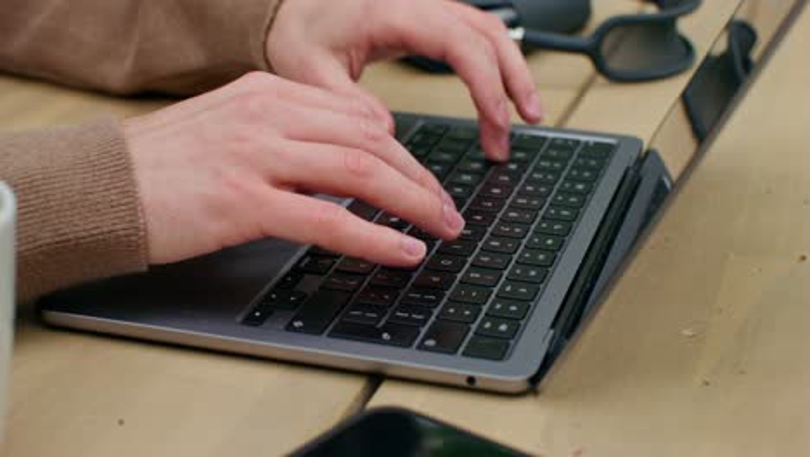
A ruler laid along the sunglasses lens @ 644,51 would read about 2 inches.
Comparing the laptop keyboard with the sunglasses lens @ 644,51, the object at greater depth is the sunglasses lens.
